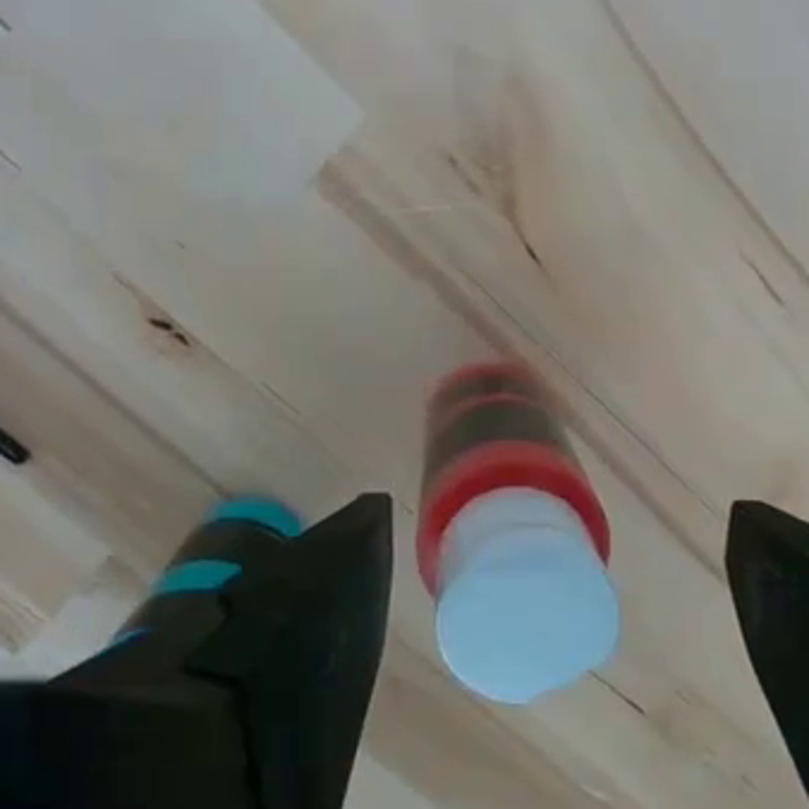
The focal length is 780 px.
Quick one: depth of the red paint bottle at [511, 549]? [centimeters]
Roughly 10.9 cm.
The red paint bottle at [511, 549], left or right of the fingertips, and how much? [centimeters]
0.8 cm to the left to line up with the red paint bottle at [511, 549].
